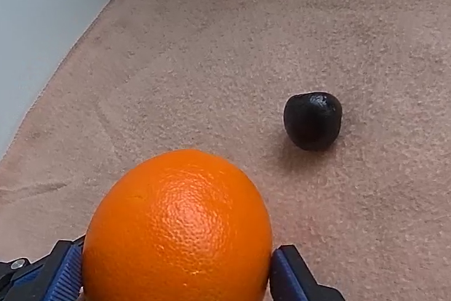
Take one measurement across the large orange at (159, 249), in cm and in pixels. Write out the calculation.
True size ~ 6.3 cm
Opposite edges: (82, 271), (269, 220)
Apparent size = sqrt((269 - 82)**2 + (271 - 220)**2) = 194 px
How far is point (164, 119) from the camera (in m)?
0.228
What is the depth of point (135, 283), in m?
0.106
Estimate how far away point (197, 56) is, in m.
0.240
